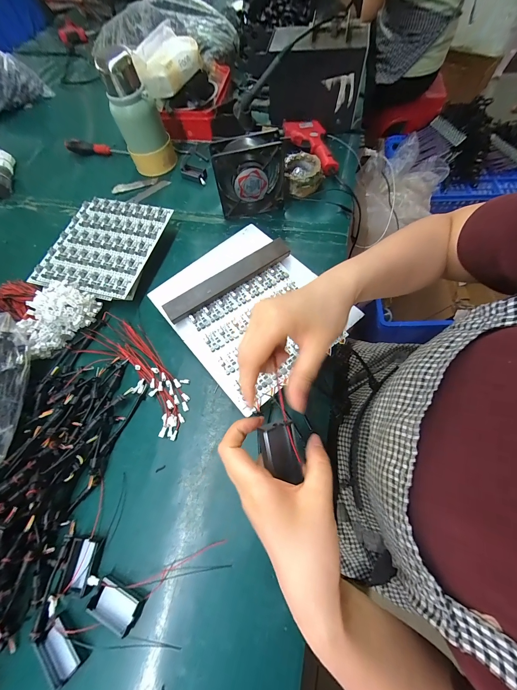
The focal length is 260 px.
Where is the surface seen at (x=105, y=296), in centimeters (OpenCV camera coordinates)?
(-25.0, -8.0, 42.4)

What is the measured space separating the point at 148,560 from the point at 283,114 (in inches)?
33.27

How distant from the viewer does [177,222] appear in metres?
0.52

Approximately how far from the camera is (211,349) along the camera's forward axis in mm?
362

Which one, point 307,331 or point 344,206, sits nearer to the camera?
point 307,331

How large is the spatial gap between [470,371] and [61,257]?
23.48 inches

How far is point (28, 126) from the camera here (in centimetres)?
73.9

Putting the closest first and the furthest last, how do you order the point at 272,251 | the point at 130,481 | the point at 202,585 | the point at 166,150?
the point at 202,585 < the point at 130,481 < the point at 272,251 < the point at 166,150

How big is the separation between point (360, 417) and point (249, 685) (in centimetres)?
30.2

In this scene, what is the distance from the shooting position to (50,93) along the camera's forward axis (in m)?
0.71

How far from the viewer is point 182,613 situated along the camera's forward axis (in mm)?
278

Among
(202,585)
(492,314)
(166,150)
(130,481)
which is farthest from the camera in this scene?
(166,150)

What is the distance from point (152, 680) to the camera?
0.26m

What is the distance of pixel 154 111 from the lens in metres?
0.49

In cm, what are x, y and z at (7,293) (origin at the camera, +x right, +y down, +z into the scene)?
(-42.9, -8.7, 44.2)

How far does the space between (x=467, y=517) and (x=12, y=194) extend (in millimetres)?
894

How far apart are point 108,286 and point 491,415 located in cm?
49.6

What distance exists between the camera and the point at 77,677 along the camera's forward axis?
262 millimetres

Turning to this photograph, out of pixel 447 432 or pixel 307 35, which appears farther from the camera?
pixel 307 35

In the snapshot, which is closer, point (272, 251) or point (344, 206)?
point (272, 251)

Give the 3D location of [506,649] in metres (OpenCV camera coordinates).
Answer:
(0.132, 0.162, 0.138)

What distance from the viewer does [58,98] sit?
28.61 inches

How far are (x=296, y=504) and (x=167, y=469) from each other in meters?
0.22
